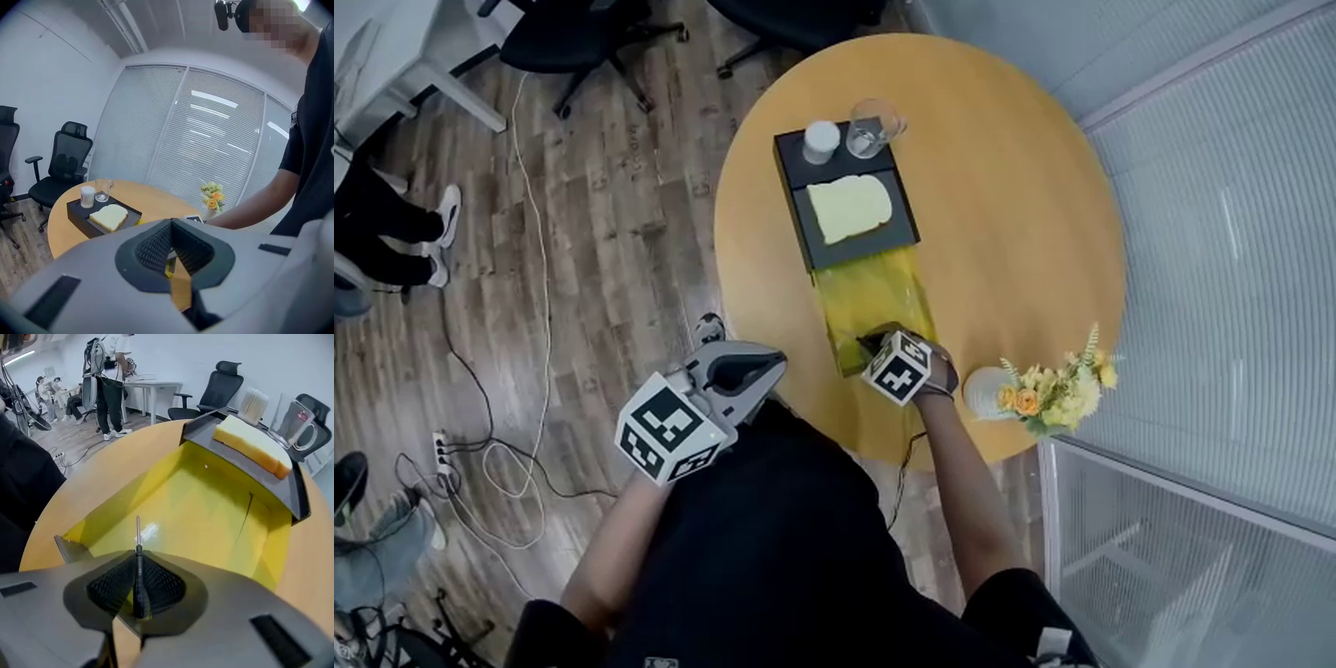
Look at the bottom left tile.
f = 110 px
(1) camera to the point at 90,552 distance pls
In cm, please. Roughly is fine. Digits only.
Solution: 11
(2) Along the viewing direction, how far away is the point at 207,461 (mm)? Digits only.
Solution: 215
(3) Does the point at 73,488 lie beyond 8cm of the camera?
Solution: yes
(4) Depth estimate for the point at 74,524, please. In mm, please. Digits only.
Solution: 132
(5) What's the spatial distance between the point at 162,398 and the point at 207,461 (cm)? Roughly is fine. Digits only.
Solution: 213
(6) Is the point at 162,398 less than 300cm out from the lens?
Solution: yes
